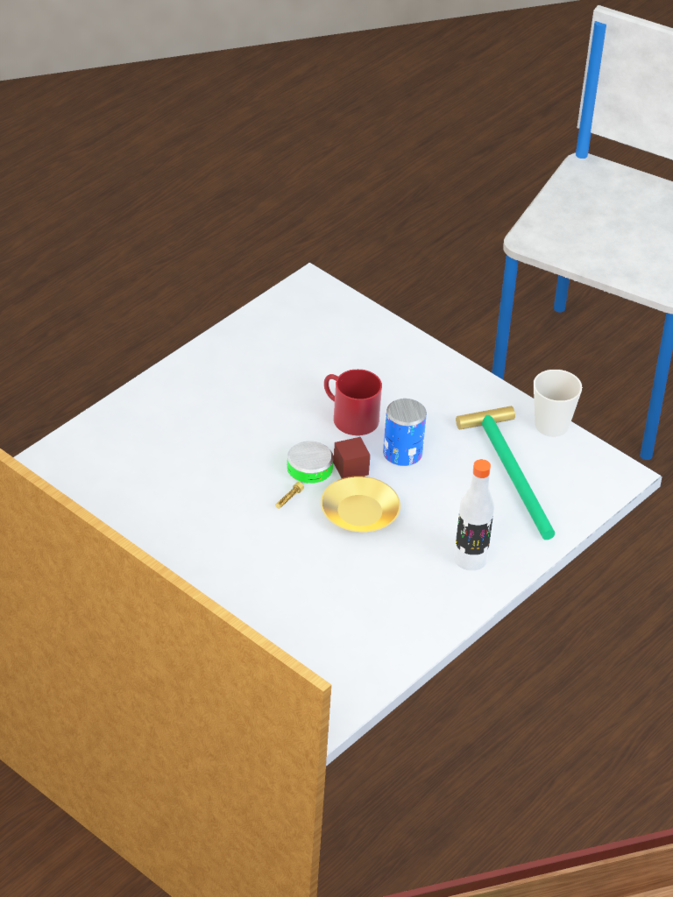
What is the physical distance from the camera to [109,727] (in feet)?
14.346

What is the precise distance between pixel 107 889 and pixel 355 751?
0.589 m

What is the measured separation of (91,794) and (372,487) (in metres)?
0.804

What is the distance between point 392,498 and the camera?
4385 millimetres

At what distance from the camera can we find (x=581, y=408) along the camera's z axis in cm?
560.4

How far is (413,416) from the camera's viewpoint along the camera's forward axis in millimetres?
4410

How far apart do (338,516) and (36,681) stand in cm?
65.4

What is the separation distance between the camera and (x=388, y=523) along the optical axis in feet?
14.210

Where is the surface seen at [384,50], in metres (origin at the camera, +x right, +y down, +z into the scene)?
(0.131, -1.095, 6.637)

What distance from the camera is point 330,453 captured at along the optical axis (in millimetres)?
4437

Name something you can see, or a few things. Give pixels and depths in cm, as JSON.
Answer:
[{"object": "cup", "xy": [555, 401], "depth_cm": 447.1}, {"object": "bottle", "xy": [475, 520], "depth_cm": 419.9}]

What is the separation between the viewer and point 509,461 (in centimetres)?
446.0

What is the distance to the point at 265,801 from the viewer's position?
13.496 ft

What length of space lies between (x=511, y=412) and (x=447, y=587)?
1.507ft

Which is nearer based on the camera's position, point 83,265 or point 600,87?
point 600,87

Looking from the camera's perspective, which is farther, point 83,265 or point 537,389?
point 83,265

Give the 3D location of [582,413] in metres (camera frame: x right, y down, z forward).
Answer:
(0.569, -0.080, 5.590)

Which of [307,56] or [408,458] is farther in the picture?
[307,56]
